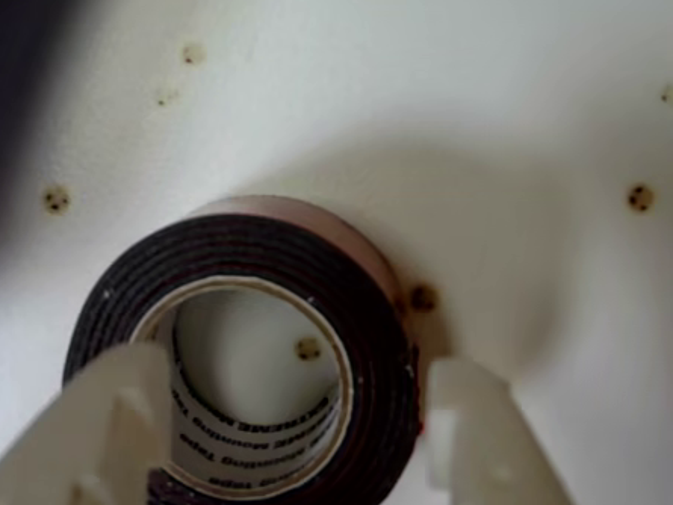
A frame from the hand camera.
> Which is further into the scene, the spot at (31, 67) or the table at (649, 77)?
the spot at (31, 67)
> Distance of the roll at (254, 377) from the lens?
119 millimetres
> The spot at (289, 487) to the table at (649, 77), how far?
158 millimetres
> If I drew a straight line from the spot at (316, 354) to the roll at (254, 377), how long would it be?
21 millimetres
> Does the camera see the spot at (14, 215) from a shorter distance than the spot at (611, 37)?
no
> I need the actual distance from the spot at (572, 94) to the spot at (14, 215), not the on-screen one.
182 millimetres
